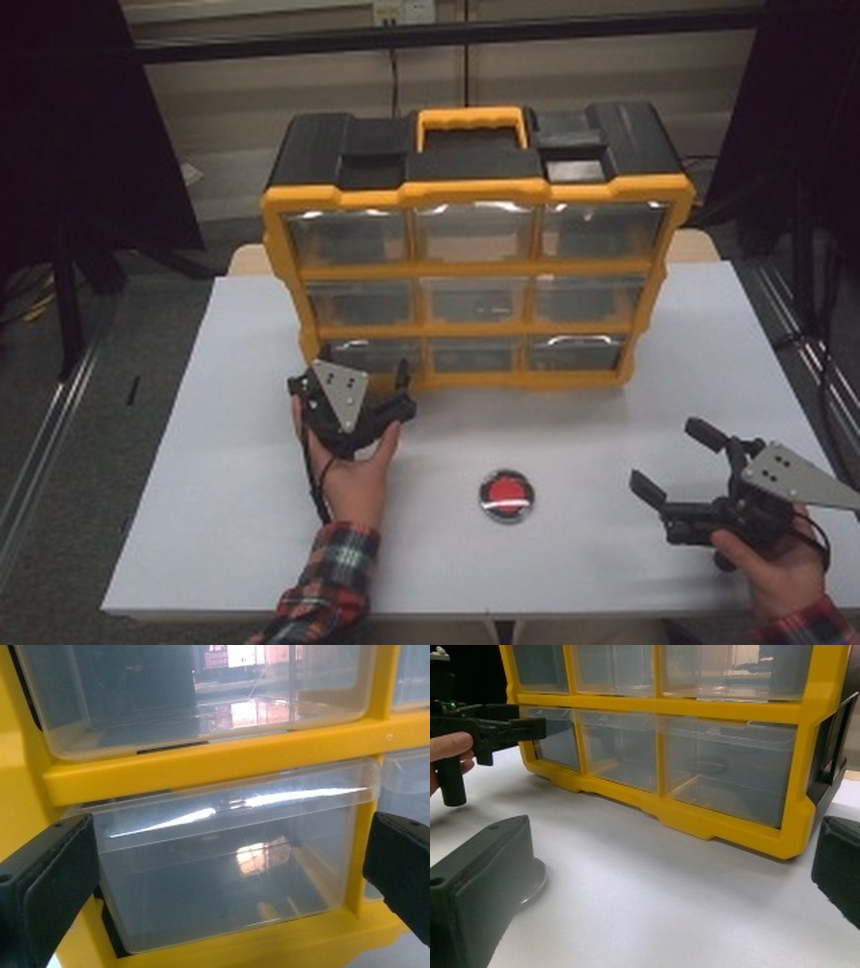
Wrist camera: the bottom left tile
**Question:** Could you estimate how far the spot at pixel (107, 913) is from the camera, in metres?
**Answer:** 0.122 m

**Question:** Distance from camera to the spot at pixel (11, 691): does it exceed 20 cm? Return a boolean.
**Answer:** false

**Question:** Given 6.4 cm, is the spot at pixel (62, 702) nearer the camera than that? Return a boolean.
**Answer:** false

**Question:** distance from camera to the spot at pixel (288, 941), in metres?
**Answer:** 0.139 m

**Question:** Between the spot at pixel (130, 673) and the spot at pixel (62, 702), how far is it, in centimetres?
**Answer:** 2.4 cm

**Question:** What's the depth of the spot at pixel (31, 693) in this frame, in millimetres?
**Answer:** 85 mm

